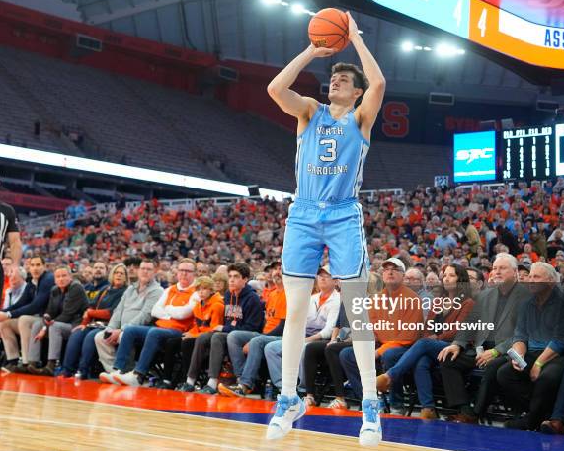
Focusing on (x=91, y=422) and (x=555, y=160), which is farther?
(x=555, y=160)

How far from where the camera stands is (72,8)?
34038 mm

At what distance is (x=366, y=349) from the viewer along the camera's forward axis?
4.33 metres

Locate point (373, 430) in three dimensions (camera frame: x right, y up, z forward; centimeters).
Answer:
(48, -107, 421)

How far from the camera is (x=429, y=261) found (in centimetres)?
1118

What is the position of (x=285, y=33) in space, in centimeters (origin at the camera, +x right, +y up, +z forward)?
(18, 873, 3665)

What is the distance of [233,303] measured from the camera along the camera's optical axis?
822 centimetres

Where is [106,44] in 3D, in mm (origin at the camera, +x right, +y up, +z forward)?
(-7632, 7846, 35118)

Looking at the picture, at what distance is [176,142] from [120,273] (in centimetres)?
2498

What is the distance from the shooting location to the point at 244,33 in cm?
3682

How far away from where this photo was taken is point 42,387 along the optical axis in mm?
7754

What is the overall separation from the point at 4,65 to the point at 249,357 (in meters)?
27.8

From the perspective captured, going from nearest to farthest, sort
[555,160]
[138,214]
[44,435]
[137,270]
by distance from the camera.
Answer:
[44,435] → [137,270] → [555,160] → [138,214]

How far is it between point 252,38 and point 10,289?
28370 mm

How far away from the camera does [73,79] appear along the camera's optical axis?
1341 inches

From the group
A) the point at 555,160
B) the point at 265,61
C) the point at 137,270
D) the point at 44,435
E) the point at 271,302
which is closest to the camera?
the point at 44,435

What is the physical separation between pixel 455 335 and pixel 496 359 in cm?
45

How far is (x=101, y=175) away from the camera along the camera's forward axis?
99.5 ft

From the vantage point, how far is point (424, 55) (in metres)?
38.0

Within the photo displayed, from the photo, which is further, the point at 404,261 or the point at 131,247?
the point at 131,247

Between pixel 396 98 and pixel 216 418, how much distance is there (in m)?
33.6

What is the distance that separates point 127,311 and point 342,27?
5420 millimetres

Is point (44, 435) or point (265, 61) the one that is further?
point (265, 61)
